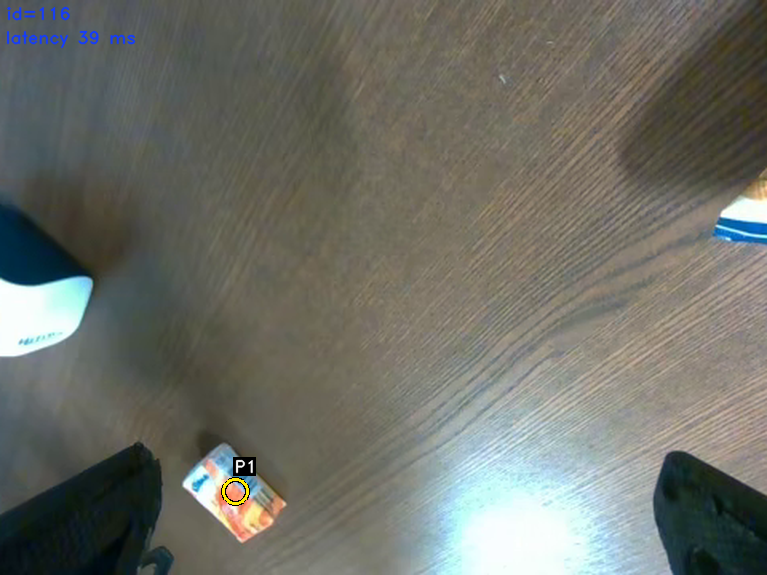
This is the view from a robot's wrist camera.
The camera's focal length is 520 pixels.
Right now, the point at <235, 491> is 15 inches from the gripper tips.
